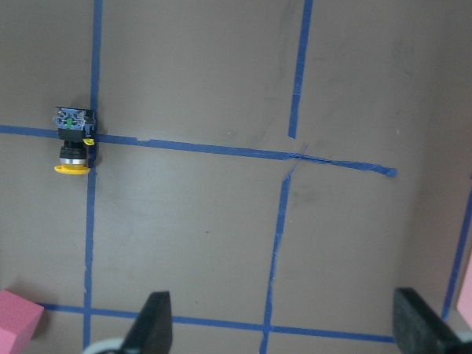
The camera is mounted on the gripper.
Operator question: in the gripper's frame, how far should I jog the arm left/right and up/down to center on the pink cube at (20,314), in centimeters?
It's 30.8 cm to the left and 15.8 cm down in the gripper's frame.
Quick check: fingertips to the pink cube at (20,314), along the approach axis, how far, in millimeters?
Approx. 279 mm.
